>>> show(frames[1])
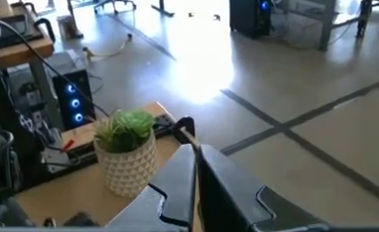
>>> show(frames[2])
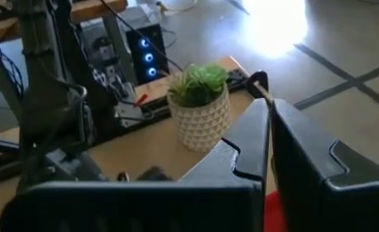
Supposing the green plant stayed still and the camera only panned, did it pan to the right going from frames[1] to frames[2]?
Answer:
no
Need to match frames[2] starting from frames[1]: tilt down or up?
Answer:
down
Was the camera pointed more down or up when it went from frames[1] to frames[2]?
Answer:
down
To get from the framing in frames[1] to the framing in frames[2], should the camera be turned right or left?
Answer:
left
